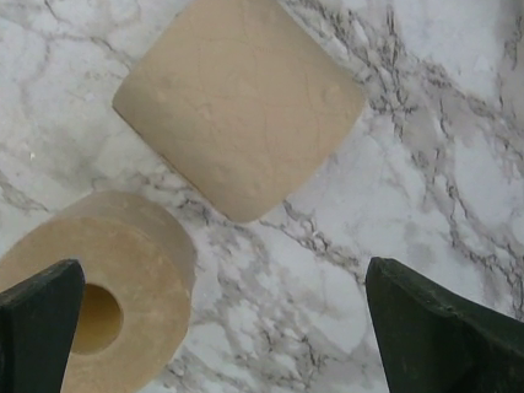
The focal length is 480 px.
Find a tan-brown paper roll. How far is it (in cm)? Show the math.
Location: (134, 251)
Edges: (54, 217), (156, 373)
Size in pixels = sqrt((156 - 54)^2 + (373 - 217)^2) = 186 px
Physical size ≈ 10.3 cm
Distance from the camera = focal length * physical size / size in pixels = 480 * 10.3 / 186 = 26.6 cm
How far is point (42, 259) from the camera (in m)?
0.251
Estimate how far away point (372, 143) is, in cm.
36.9
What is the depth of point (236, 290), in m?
0.378
